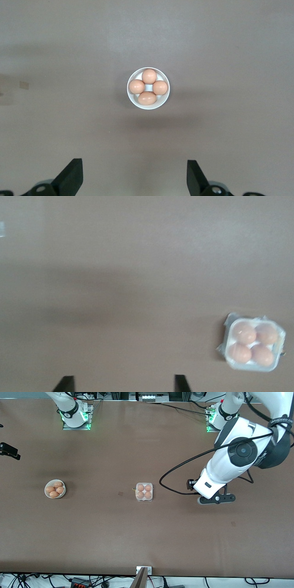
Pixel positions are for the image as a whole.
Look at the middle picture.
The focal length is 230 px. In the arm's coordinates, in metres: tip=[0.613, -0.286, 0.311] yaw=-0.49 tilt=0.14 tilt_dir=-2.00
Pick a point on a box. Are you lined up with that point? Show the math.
Box: pixel (246, 367)
Going straight down, the gripper lands at: (133, 294)
Gap right in the image ~ 0.229 m
Gap up in the image ~ -0.150 m
Image right, in the arm's axes = (cos(yaw), sin(yaw)) = (cos(-0.49), sin(-0.49)) = (0.882, -0.471)
Image up, in the arm's axes = (-sin(yaw), cos(yaw)) = (0.471, 0.882)
Move = gap right * image right + gap up * image up = 0.229 * (0.882, -0.471) + (-0.150) * (0.471, 0.882) = (0.131, -0.240) m
New position = tip + move = (0.613, -0.286) + (0.131, -0.240) = (0.744, -0.526) m
Distance to move = sqrt(0.131**2 + (-0.240)**2) = 0.273 m
Lined up (within 0.02 m)? 0.273 >= 0.02, so no
